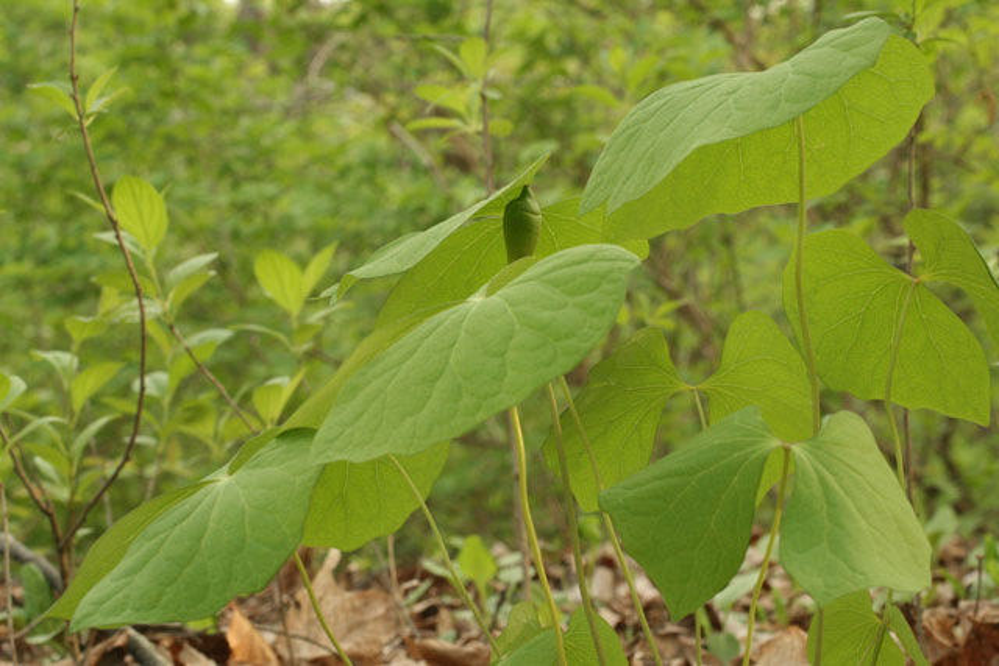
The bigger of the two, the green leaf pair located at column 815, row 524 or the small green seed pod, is the green leaf pair.
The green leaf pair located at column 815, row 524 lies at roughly thirty-seven centimetres from the camera.
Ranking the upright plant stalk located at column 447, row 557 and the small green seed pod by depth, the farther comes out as the upright plant stalk.
